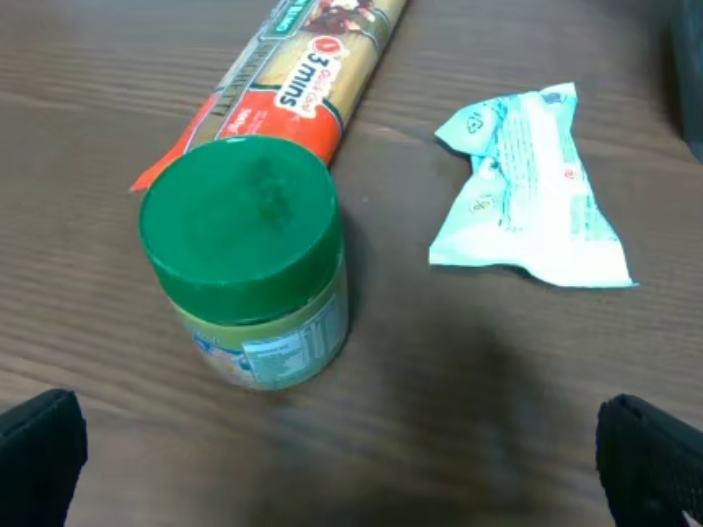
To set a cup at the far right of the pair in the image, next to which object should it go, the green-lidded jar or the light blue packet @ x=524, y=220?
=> The light blue packet
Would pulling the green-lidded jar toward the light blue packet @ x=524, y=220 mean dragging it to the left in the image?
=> No
